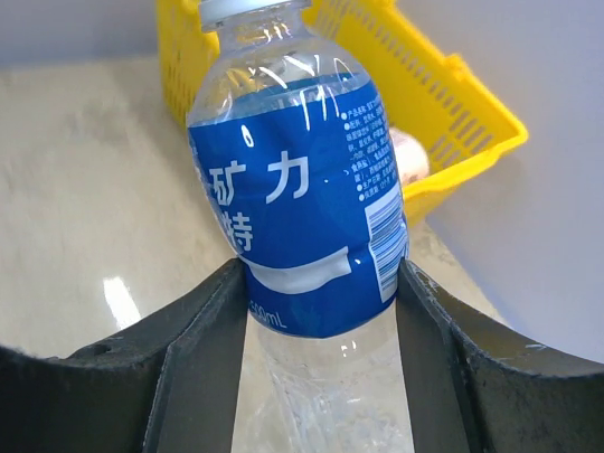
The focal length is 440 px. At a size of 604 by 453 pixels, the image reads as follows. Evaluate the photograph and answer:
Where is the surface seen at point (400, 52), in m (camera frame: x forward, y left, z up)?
(0.630, -0.145, 0.256)

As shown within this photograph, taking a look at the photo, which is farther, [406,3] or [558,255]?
[406,3]

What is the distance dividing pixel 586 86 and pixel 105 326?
0.617 metres

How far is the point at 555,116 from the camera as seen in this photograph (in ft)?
1.750

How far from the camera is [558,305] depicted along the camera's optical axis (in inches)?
23.72

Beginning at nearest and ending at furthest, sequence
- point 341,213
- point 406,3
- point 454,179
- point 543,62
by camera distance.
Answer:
point 341,213 < point 454,179 < point 543,62 < point 406,3

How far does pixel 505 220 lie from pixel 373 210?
580 millimetres

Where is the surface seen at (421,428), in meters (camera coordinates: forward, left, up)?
(0.107, -0.029, -0.050)

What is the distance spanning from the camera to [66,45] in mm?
703

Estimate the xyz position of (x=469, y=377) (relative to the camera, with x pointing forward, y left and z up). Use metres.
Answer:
(0.068, -0.026, -0.024)

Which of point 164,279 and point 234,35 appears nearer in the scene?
point 234,35

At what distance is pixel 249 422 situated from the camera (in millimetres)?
484

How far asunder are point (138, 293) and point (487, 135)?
19.08 inches

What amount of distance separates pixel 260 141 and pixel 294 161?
1.0cm

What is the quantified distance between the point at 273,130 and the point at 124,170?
56.2 cm

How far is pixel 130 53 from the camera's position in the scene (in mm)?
772

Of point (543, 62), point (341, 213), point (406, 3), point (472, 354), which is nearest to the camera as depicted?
point (472, 354)

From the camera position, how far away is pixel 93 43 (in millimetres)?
725

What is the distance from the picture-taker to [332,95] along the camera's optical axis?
0.371 feet

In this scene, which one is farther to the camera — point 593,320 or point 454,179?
point 593,320

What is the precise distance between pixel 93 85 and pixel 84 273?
32.5cm

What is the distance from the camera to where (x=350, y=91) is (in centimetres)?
11.6

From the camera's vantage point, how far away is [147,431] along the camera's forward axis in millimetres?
67
